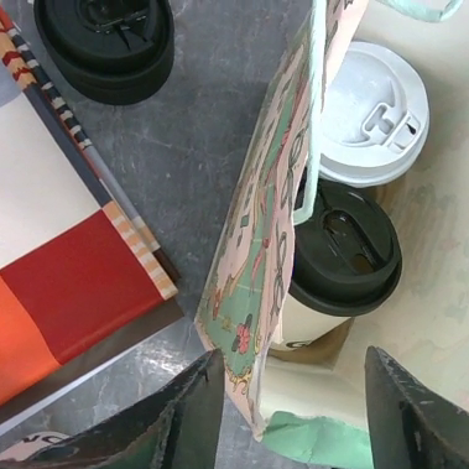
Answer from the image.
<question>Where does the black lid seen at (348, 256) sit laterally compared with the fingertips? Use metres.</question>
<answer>The left-right offset of the black lid seen at (348, 256) with respect to the end effector is 0.030 metres right.</answer>
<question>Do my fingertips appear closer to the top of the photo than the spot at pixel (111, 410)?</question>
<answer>Yes.</answer>
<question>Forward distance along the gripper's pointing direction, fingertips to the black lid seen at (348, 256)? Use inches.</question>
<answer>The fingertips would draw even with the black lid seen at (348, 256) after a forward move of 4.6 inches.</answer>
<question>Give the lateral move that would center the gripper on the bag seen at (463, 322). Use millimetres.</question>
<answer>Measured left/right from the fingertips, the bag seen at (463, 322) sits 91 millimetres right.</answer>
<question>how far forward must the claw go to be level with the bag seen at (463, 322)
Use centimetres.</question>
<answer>Counting only the direction the gripper points, the bag seen at (463, 322) is ahead of the jaw tips by 7.7 centimetres.</answer>
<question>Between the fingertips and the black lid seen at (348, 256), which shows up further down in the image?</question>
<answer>The fingertips are further down in the image.</answer>
